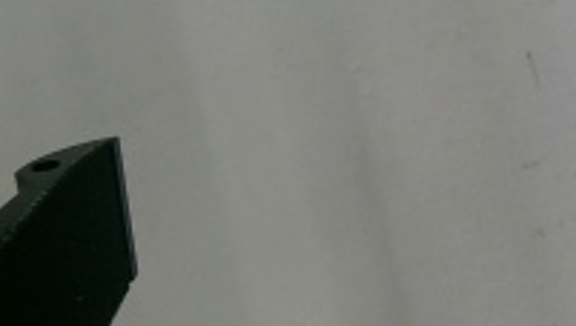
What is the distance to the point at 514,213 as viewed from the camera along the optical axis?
24.4 centimetres

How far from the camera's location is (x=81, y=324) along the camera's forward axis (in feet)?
0.298

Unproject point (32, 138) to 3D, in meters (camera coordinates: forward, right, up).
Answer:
(0.255, -0.099, 0.010)

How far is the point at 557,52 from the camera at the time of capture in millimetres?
246

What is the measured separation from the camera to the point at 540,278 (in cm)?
24.3

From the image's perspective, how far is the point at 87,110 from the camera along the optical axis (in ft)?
0.836

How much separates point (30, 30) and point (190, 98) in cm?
7.0

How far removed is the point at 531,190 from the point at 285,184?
9.9cm

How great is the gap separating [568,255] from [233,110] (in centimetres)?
14.7

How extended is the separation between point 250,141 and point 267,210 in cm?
2.8

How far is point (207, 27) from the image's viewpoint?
25.4cm

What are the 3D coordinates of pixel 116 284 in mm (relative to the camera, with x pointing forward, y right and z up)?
(102, -26, -19)

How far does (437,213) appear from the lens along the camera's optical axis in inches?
9.68

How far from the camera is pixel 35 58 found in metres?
0.257

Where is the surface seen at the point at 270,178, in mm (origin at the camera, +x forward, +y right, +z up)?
(250, -6, -6)

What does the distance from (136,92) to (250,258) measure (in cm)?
8.0

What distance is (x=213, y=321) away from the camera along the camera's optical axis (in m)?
0.248

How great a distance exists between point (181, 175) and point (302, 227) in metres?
0.051
